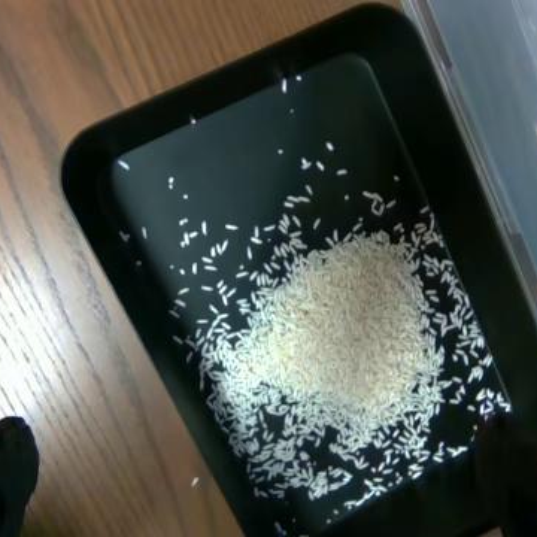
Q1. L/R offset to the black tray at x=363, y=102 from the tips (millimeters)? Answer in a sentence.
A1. With respect to the gripper tips, the lateral displacement of the black tray at x=363, y=102 is 61 millimeters right.

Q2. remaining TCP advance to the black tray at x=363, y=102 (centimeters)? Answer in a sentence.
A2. Moving straight along its axis, the tool tip reaches the level of the black tray at x=363, y=102 after 21.1 centimeters.

